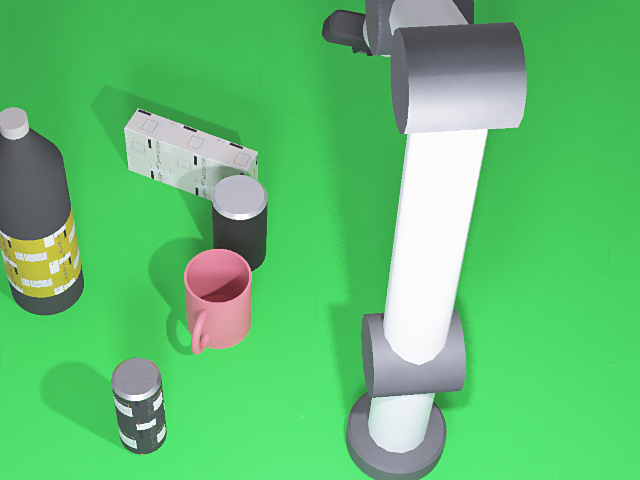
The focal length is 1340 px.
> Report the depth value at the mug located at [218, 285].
1.62 metres.
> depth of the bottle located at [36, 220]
1.46 metres.
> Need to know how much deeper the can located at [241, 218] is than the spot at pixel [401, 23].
0.36 metres.
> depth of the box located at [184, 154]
1.67 metres.
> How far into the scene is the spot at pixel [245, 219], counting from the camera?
1.57 metres.
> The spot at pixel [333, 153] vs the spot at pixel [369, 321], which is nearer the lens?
The spot at pixel [369, 321].
